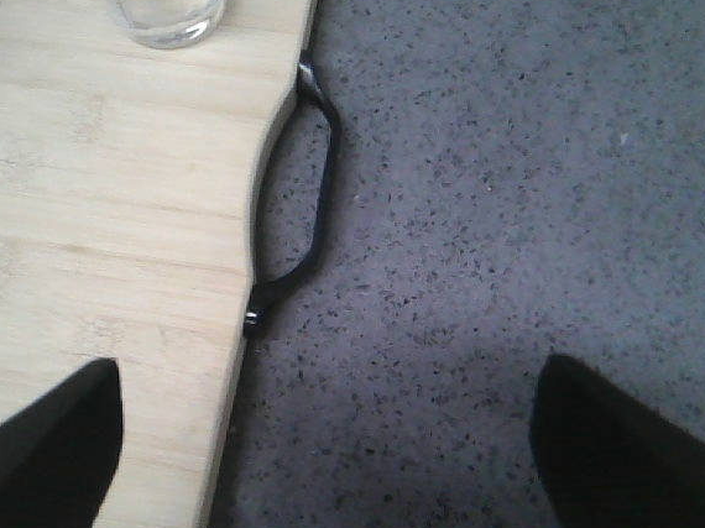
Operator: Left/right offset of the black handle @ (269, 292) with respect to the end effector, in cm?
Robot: 2.2 centimetres left.
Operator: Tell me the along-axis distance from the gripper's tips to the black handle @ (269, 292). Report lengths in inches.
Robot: 3.1 inches.
